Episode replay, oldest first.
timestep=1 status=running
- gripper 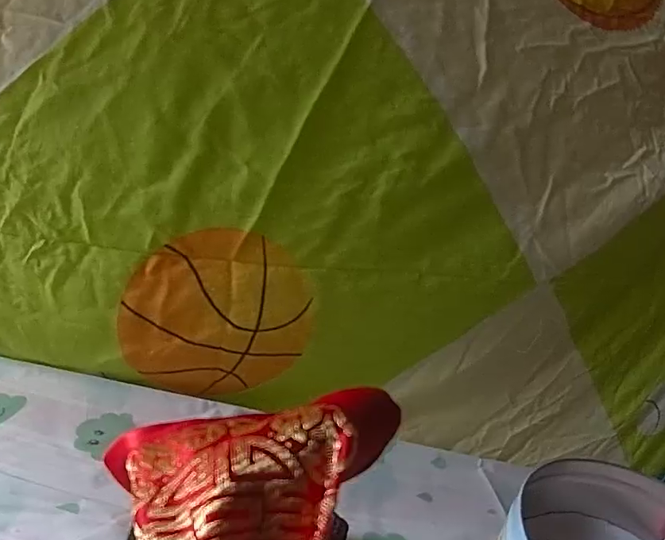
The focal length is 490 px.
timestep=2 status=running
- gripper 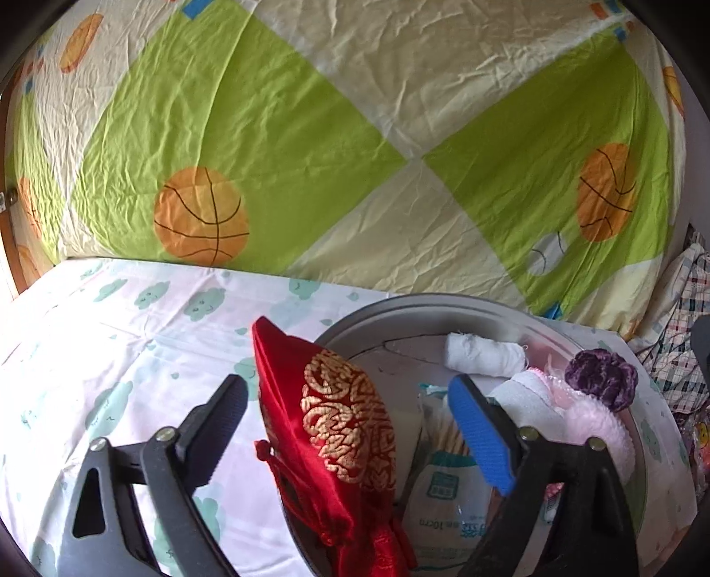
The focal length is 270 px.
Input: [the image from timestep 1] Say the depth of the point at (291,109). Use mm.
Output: Around 323mm.
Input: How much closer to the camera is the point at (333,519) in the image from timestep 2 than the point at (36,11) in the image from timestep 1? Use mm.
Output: 215mm.
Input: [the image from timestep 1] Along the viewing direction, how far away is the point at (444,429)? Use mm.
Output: Around 417mm.
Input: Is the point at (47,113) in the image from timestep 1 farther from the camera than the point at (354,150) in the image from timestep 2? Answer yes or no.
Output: Yes.
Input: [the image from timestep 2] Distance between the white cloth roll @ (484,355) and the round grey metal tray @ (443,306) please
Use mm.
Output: Around 61mm.
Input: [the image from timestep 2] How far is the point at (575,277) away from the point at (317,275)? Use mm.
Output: Around 387mm.
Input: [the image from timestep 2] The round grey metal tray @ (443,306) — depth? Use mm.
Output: Around 234mm.
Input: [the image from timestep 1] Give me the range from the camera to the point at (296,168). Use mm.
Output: Around 330mm.
